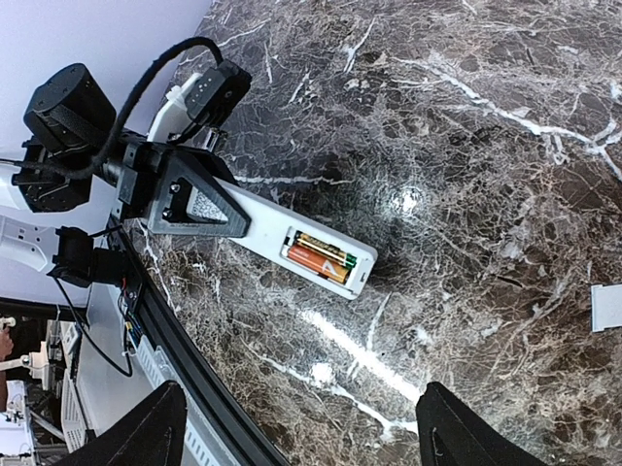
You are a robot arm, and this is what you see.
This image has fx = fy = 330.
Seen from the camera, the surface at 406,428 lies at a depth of 19.6 cm.
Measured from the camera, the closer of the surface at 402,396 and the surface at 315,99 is the surface at 402,396.
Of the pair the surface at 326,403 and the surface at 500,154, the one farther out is the surface at 326,403.
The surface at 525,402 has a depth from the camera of 15.2 cm.
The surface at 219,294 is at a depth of 35.5 cm.
